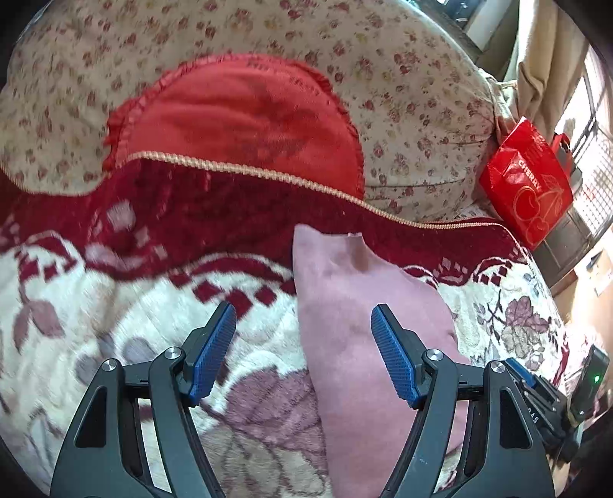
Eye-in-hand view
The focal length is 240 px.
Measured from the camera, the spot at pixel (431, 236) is 43.9 cm away.
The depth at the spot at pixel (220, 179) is 23.0 cm.
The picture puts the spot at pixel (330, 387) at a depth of 16.1 cm.
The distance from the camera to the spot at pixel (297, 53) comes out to 32.1 cm.
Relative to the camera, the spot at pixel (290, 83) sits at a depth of 26.4 cm.
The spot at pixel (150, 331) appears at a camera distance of 15.5 cm.
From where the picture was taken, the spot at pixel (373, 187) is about 45.2 cm away.
